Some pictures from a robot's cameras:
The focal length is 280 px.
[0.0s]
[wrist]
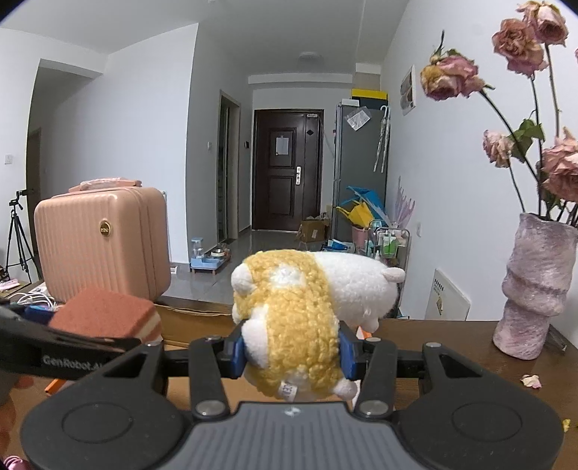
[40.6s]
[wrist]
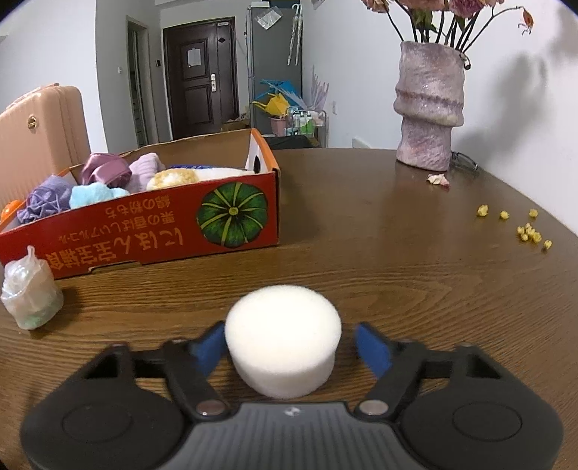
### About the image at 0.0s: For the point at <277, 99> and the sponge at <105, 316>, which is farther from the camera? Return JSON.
{"result": "point at <277, 99>"}

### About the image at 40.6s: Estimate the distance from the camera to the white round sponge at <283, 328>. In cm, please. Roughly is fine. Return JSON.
{"result_cm": 12}

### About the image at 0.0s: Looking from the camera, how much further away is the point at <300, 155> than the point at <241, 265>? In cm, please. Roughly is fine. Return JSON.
{"result_cm": 438}

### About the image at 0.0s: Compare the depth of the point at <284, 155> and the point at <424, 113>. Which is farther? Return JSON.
{"result": "point at <284, 155>"}

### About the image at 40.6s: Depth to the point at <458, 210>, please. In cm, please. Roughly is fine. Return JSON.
{"result_cm": 32}

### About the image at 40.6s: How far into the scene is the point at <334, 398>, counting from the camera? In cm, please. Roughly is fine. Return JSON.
{"result_cm": 12}

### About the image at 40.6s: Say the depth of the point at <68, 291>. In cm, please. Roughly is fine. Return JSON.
{"result_cm": 20}

